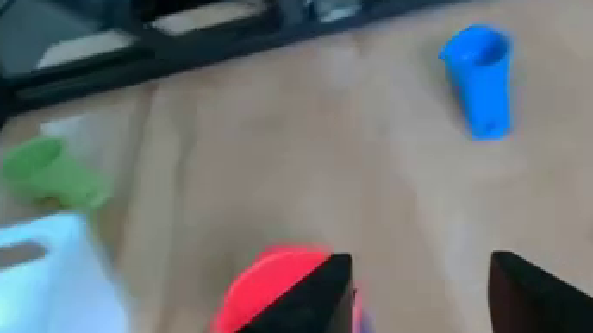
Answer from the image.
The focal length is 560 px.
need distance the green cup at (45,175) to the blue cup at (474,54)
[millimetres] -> 409 mm
